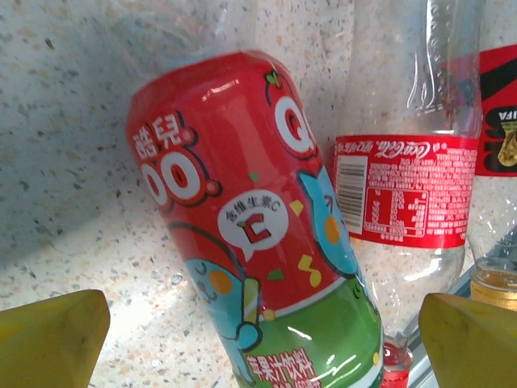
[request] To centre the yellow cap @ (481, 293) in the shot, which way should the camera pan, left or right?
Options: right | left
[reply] right
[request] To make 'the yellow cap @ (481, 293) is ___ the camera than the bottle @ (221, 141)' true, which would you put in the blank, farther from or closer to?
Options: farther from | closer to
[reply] farther from
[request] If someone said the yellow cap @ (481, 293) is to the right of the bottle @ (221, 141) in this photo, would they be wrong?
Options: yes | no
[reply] no
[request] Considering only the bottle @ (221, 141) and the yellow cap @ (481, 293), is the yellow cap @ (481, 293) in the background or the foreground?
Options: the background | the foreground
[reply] the background
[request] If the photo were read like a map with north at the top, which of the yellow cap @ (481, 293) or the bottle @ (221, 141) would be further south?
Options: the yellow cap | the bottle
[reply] the yellow cap
